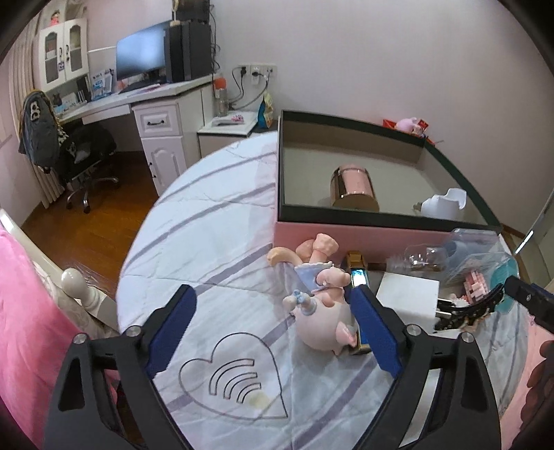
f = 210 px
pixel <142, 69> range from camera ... 952 mm
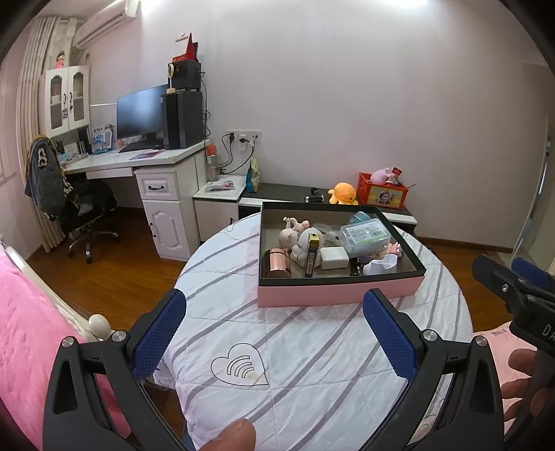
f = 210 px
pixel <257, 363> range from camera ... 222 mm
